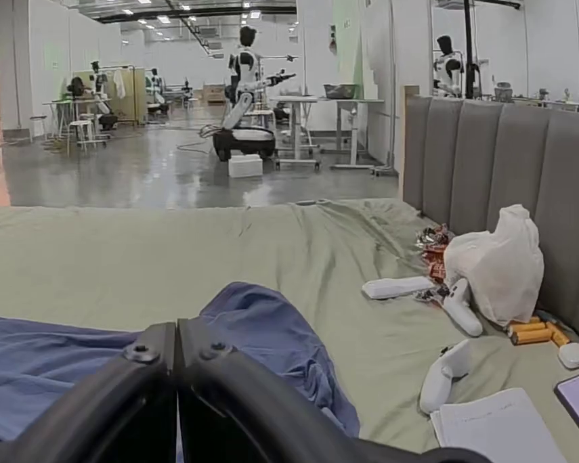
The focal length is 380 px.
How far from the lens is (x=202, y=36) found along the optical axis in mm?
6683

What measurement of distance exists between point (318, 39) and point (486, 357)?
19.060ft

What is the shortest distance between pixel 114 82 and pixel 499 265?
7501 mm

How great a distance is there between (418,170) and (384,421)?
864 millimetres

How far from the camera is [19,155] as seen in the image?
4.654m

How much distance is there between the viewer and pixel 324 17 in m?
5.409

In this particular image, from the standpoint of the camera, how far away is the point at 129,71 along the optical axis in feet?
21.230

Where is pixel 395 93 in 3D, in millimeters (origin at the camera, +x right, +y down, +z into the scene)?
(1054, -1243, 3449)

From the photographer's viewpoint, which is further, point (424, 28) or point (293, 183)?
point (293, 183)

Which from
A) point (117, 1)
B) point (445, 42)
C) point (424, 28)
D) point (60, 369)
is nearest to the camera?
point (60, 369)

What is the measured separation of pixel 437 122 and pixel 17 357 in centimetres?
111.8

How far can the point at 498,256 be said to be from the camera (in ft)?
2.013

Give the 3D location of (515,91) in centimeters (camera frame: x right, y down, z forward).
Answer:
(549.2, -287.6, 787.4)

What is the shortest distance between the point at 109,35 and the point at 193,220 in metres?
7.363

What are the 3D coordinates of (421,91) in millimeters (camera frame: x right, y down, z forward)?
(1061, -1013, 2772)

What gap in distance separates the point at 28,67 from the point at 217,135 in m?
4.376

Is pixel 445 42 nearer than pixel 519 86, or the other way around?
pixel 445 42

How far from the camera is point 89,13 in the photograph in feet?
20.571

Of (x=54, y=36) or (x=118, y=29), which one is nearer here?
(x=54, y=36)

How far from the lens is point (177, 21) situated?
22.006 ft

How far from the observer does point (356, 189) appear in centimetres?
334.6

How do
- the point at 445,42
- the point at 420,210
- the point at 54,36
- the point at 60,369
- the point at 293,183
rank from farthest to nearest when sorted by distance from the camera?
the point at 54,36, the point at 445,42, the point at 293,183, the point at 420,210, the point at 60,369

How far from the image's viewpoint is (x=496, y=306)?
0.621 meters
